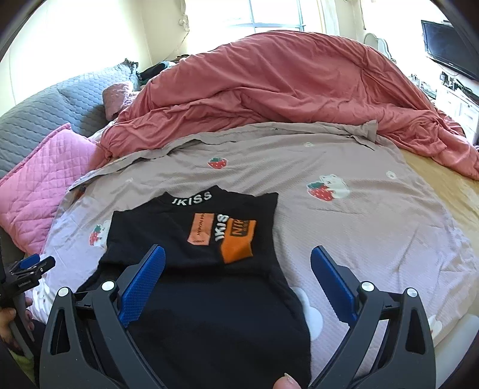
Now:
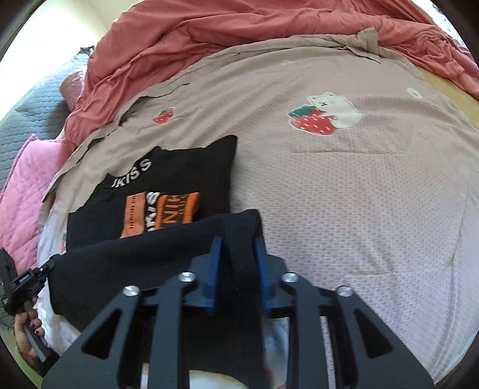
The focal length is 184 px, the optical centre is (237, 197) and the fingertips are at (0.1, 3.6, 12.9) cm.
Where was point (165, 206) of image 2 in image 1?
[233, 224]
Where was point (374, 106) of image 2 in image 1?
[359, 185]
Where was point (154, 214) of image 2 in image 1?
[223, 228]
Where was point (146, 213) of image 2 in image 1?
[216, 227]
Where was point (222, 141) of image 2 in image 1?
[270, 195]
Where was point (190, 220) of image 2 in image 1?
[251, 235]
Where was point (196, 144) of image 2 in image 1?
[247, 191]
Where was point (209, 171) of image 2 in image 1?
[261, 210]
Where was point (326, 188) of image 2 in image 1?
[326, 229]
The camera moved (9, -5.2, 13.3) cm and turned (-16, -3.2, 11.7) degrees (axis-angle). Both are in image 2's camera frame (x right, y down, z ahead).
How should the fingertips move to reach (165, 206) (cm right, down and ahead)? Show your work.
Match in image 1: (233, 224)
Lens distortion: small
Corrected for the turn = (233, 224) rotated by (16, 3.2, -11.7) degrees = (244, 172)
Shift in x = 244 - 165 = 79 px
Pixels from centre = 244 - 237 = 7 px
Depth = (focal length * move right - pixels from centre * move ahead) / shift = (184 * 9 - 7 * 13.3) / 79 = (1656 - 93.1) / 79 = 1562.9 / 79 = 19.8 cm
Right of the camera: about -8.2 cm
Down from the camera: about 1.0 cm
Offset = (right, down, depth) - fingertips = (-8.2, 1.0, 19.8) - (0.1, 3.6, 12.9) = (-8.3, -2.6, 6.9) cm
Between the fingers? no
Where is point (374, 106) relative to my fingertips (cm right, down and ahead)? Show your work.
Match in image 1: (359, 185)
Lens distortion: too large to triangulate
Depth by eye: about 17.3 cm
Right of the camera: about 18.4 cm
Down from the camera: about -12.2 cm
Offset = (right, down, depth) - fingertips = (18.4, -12.2, 17.3) - (0.1, 3.6, 12.9) = (18.3, -15.8, 4.4) cm
Between the fingers? no
